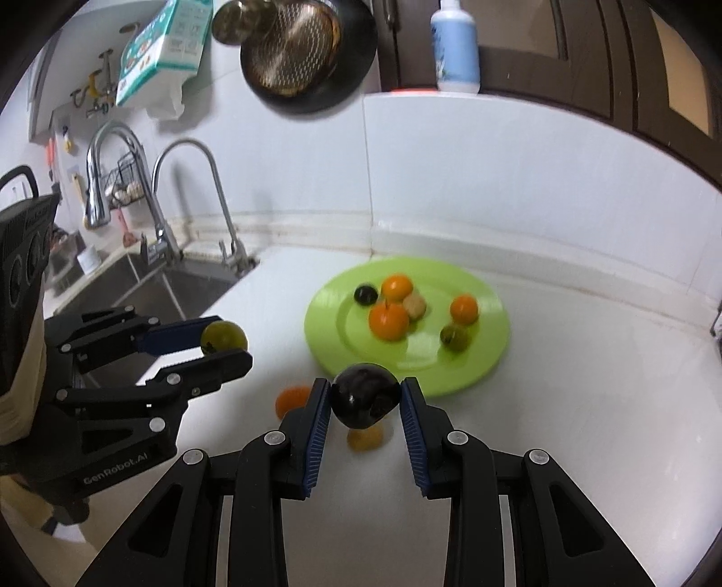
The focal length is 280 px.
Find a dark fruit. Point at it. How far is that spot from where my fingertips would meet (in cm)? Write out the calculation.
Where the fingertips would meet: at (367, 387), depth ≈ 12.9 cm
Dark fruit: at (364, 392), depth ≈ 10.6 cm
Forward = object depth − fingertip depth = 10.6 − 12.9 = -2.3 cm
Right of the fingertips ≈ -0.1 cm
Down from the fingertips ≈ -0.5 cm
Distance = √(forward² + right² + down²) = √((-2.3)² + (-0.1)² + (-0.5)²) = 2.4 cm
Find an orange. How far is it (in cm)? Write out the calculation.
Location: (465, 308)
Edges: (459, 295), (469, 325)
Span in pixels = √((469 − 459)² + (325 − 295)²) = 32 px
Actual span ≈ 3.3 cm
Depth = focal length × actual span ÷ span in pixels = 280 × 3.3 ÷ 32 = 28.9 cm
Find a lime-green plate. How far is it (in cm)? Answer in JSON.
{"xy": [339, 339], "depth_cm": 28.1}
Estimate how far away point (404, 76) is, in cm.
30.5
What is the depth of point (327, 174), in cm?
39.6
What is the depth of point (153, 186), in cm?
25.3
